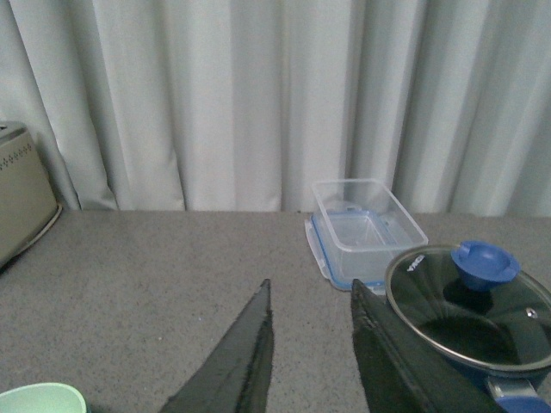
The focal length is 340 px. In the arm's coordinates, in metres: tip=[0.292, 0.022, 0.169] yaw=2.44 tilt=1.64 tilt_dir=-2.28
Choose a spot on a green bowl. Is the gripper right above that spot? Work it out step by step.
Green bowl: at (43, 397)
Going straight down, the gripper lands: below the image
Offset right in the image ≈ -0.220 m
Offset up in the image ≈ 0.114 m
Image right, in the arm's axes = (cos(yaw), sin(yaw)) = (cos(2.44), sin(2.44)) = (-0.764, 0.645)
Image up, in the arm's axes = (-sin(yaw), cos(yaw)) = (-0.645, -0.764)
Move = offset right * image right + offset up * image up = -0.220 * (-0.764, 0.645) + 0.114 * (-0.645, -0.764) = (0.095, -0.229) m
Goal = tip + move = (0.292, 0.022) + (0.095, -0.229) = (0.387, -0.207) m
Length of the move = sqrt(0.095^2 + (-0.229)^2) = 0.248 m
Lined up (within 0.02 m)? 0.248 >= 0.02, so no
